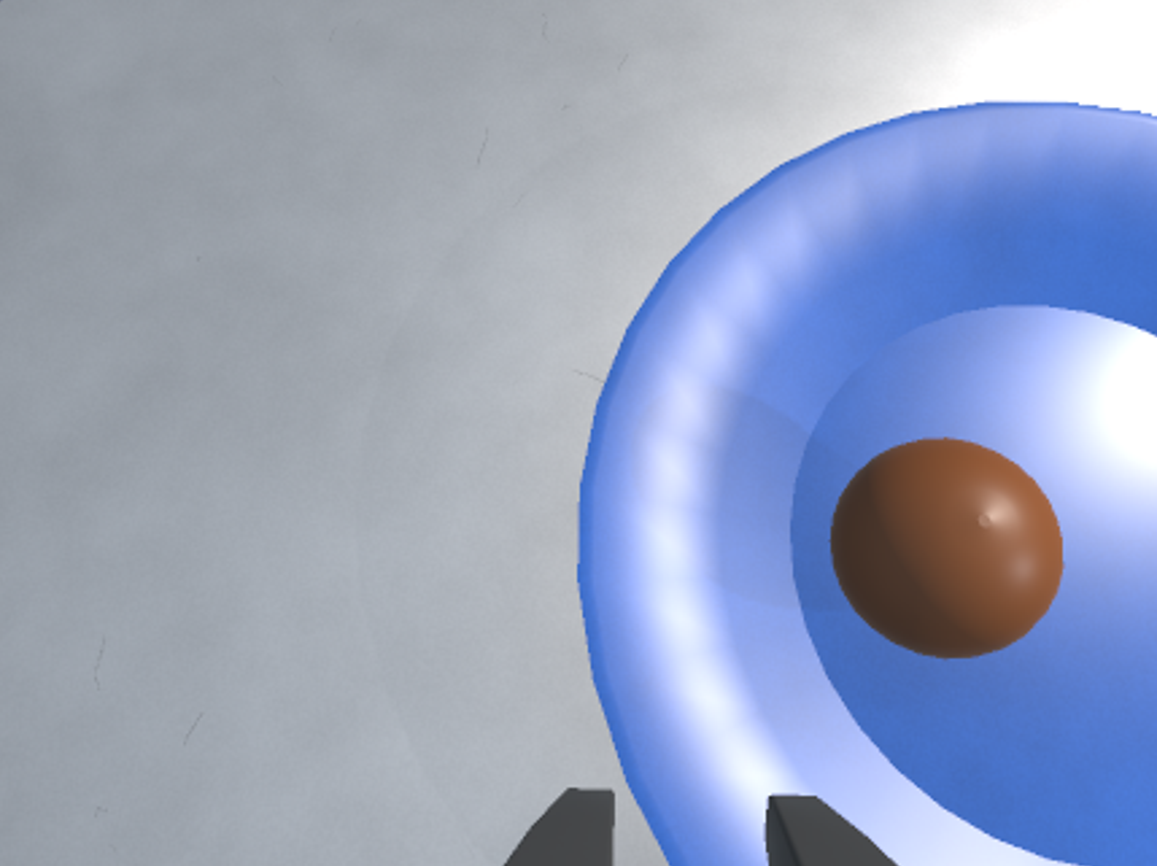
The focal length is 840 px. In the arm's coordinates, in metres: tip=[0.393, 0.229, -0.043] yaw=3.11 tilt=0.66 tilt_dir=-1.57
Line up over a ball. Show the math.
Ball: at (947, 549)
Spot straight below the gripper: (667, 783)
Gap right in the picture: about 0.044 m
Gap up in the picture: about 0.037 m
Picture right, in the arm's axes = (cos(yaw), sin(yaw)) = (cos(3.11), sin(3.11)) = (-1.000, 0.032)
Picture up, in the arm's axes = (-sin(yaw), cos(yaw)) = (-0.032, -1.000)
Move = gap right * picture right + gap up * picture up = 0.044 * (-1.000, 0.032) + 0.037 * (-0.032, -1.000) = (-0.045, -0.036) m
New position = tip + move = (0.393, 0.229) + (-0.045, -0.036) = (0.348, 0.193) m
Distance to move = sqrt((-0.045)^2 + (-0.036)^2) = 0.058 m
Already lined up (within 0.02 m)? 0.058 >= 0.02, so no
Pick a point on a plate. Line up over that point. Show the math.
Plate: at (1036, 349)
Spot straight below the gripper: (667, 783)
Gap right in the picture: about 0.084 m
Gap up in the picture: about 0.092 m
Picture right, in the arm's axes = (cos(yaw), sin(yaw)) = (cos(3.11), sin(3.11)) = (-1.000, 0.032)
Picture up, in the arm's axes = (-sin(yaw), cos(yaw)) = (-0.032, -1.000)
Move = gap right * picture right + gap up * picture up = 0.084 * (-1.000, 0.032) + 0.092 * (-0.032, -1.000) = (-0.087, -0.089) m
New position = tip + move = (0.393, 0.229) + (-0.087, -0.089) = (0.306, 0.140) m
Distance to move = sqrt((-0.087)^2 + (-0.089)^2) = 0.124 m
Already lined up (within 0.02 m)? 0.124 >= 0.02, so no
